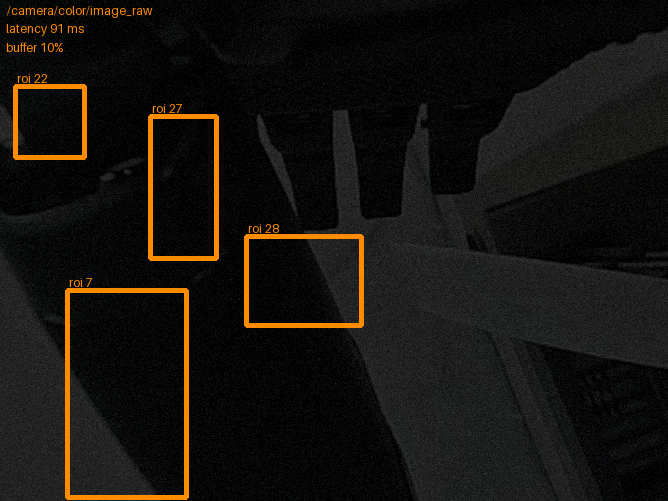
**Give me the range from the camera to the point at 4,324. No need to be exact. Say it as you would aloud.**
Fifty-four centimetres.

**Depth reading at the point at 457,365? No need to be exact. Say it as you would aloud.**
Fifty-five centimetres.

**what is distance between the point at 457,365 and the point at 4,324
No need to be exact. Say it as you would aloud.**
Forty-four centimetres.

